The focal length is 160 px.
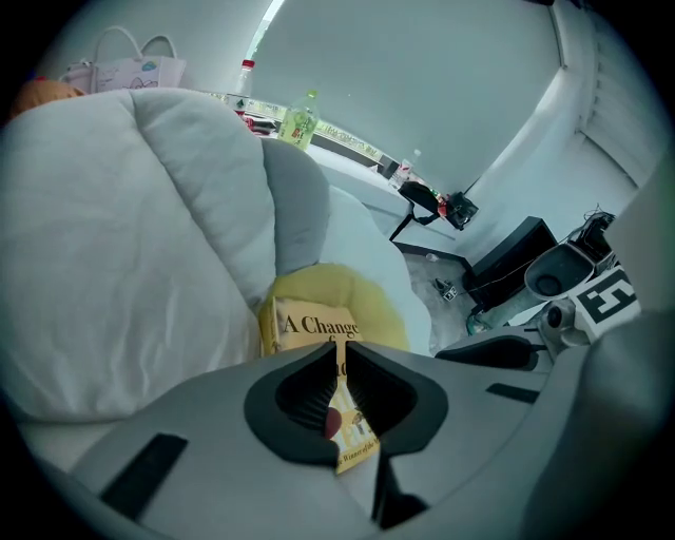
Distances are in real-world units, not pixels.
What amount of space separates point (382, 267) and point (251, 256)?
1.164ft

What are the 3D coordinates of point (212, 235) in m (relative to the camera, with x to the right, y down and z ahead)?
(-0.152, -0.039, 0.159)

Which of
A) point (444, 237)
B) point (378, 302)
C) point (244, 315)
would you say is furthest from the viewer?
point (444, 237)

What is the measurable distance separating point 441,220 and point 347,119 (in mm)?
870

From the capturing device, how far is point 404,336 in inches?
14.52

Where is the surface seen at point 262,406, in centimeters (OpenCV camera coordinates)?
(-2.7, 4.8, 4.2)

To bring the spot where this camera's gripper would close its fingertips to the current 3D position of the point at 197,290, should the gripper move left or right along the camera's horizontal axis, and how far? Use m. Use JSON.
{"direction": "left", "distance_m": 0.132}

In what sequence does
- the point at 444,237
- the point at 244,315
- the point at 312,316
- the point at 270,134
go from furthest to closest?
the point at 444,237 → the point at 270,134 → the point at 312,316 → the point at 244,315

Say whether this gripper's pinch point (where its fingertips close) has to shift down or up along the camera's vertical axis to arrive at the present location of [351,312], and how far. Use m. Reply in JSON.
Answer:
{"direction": "down", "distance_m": 0.040}

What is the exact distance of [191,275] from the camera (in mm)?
109

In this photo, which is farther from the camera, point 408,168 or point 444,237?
point 444,237

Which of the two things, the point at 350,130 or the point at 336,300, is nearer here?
the point at 336,300

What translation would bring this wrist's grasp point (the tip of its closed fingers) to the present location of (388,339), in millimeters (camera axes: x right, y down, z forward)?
(103, 107, 223)

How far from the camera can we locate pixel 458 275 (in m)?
1.526

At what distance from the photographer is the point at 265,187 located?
24.3 cm

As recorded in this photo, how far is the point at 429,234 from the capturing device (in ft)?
3.518

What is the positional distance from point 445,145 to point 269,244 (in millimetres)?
1083

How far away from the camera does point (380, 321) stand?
0.352m

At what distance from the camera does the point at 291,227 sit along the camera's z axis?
0.322 meters

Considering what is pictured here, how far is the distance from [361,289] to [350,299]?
0.151 ft

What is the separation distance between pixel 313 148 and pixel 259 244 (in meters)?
0.561

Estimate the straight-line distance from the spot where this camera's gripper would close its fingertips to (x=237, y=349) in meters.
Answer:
0.142

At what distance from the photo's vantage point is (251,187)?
20.4cm

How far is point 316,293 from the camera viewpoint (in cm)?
32.6

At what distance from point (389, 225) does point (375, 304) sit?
593 mm

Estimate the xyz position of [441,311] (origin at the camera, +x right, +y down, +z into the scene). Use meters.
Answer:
(0.699, 0.300, 0.968)

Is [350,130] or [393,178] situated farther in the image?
[393,178]
